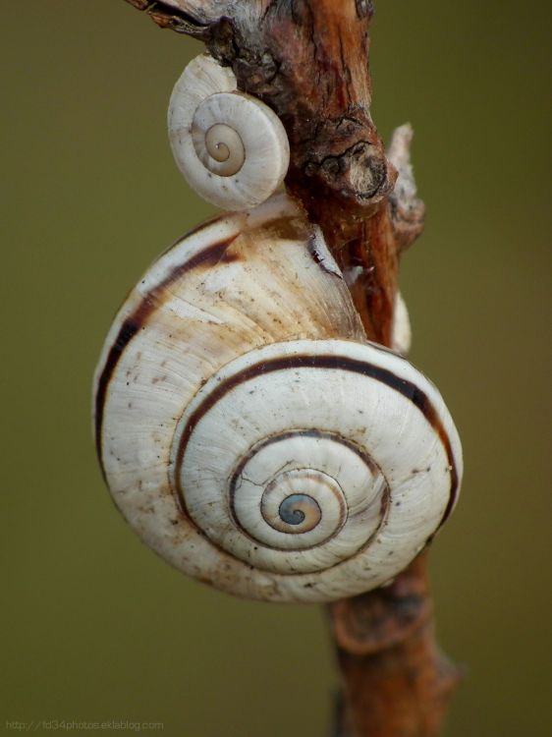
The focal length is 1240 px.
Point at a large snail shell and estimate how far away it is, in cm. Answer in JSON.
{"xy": [269, 419], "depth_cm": 5.4}
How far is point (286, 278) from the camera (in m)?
0.06
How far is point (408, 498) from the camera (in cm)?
5.6
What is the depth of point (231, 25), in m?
0.05
